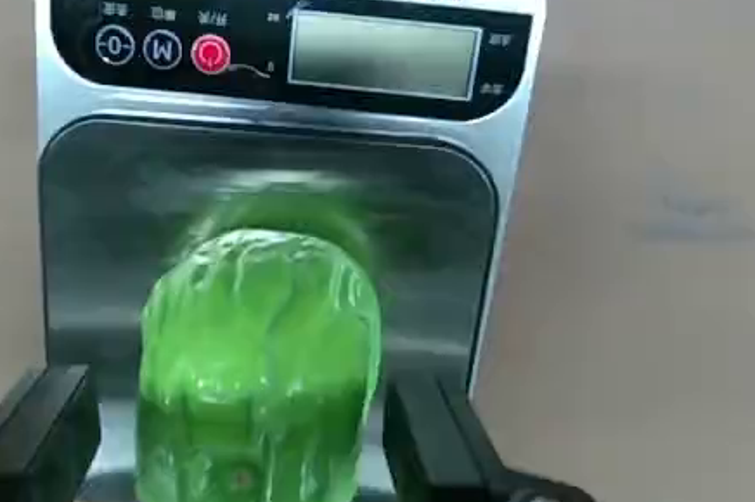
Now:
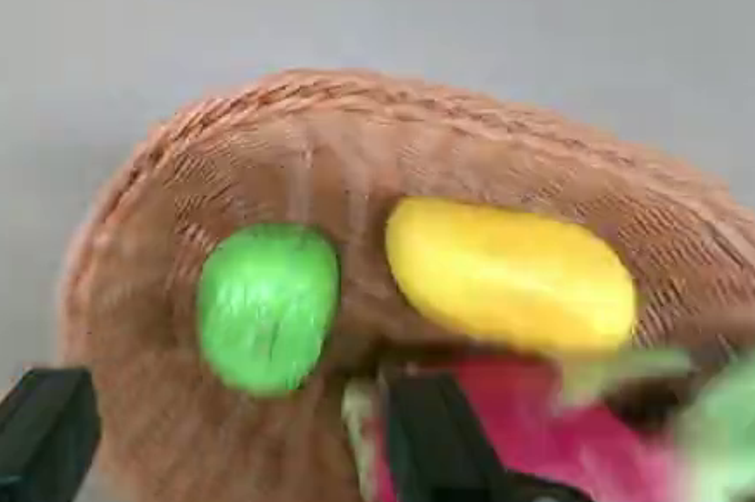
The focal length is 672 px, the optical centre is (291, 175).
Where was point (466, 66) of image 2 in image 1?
out of view
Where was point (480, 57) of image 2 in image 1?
out of view
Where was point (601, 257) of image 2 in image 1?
out of view
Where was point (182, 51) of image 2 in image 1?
out of view
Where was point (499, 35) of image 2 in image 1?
out of view
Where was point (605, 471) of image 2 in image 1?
out of view
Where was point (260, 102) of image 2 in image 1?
out of view
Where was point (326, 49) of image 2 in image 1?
out of view
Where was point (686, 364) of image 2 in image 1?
out of view
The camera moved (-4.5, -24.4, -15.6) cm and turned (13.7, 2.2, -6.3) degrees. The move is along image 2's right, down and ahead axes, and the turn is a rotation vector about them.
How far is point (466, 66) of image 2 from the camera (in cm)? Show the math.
In image 1: out of view, so can't triangulate
Depth: about 35.3 cm
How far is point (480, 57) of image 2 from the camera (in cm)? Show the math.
In image 1: out of view, so can't triangulate
Depth: about 35.2 cm
